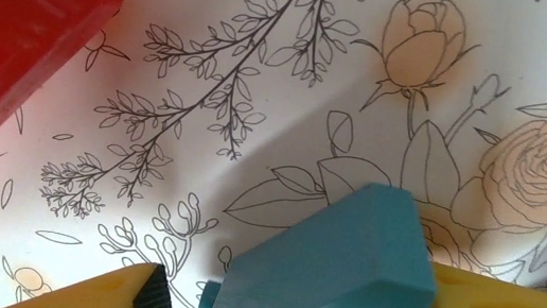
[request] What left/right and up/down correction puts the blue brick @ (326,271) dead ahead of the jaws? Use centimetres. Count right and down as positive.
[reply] (0.8, -1.4)
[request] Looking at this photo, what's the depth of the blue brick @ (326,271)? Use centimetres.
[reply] 7.7
